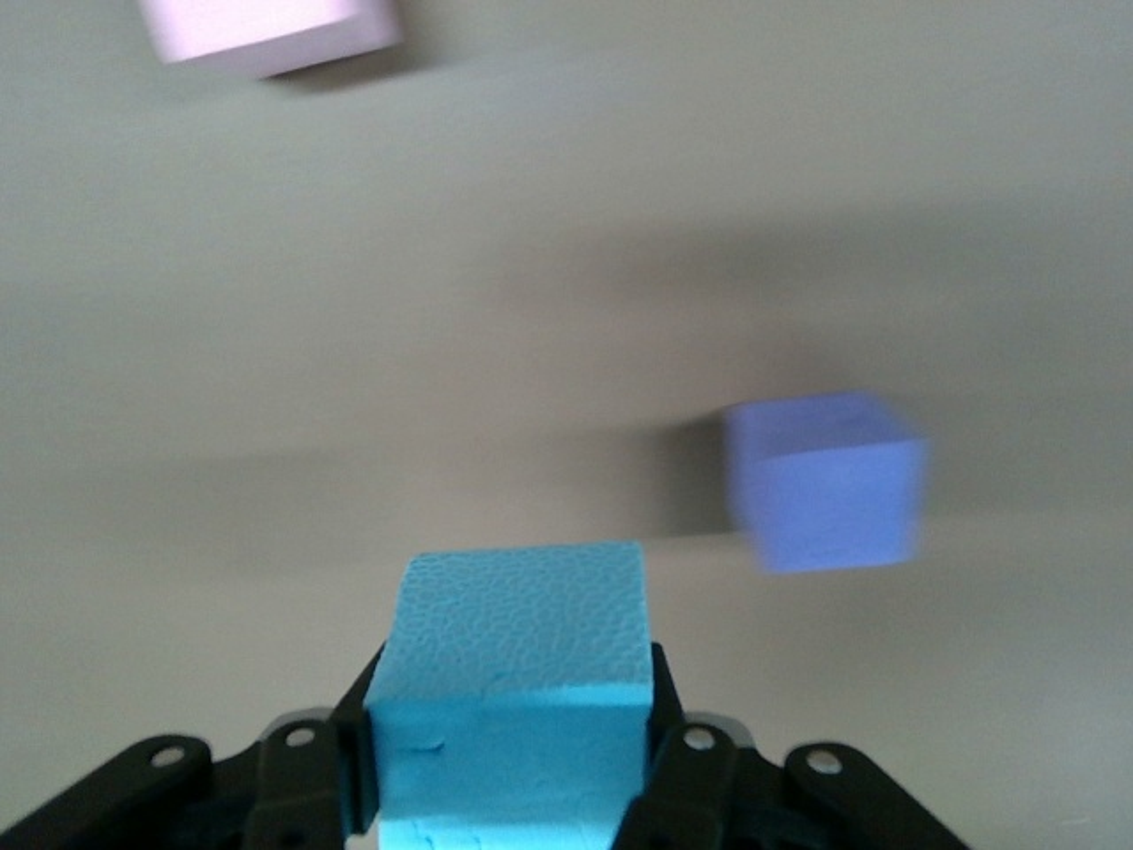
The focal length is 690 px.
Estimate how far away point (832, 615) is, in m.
0.387
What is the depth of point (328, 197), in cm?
30.1
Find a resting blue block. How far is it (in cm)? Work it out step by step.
Position in the image: (508, 700)
Edges: (367, 695), (652, 695)
Apparent span = 652 − 367 = 285 px
Real span ≈ 5.3 cm
Distance = focal length × real span ÷ apparent span = 690 × 5.3 ÷ 285 = 12.8 cm
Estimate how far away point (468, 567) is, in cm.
17.2
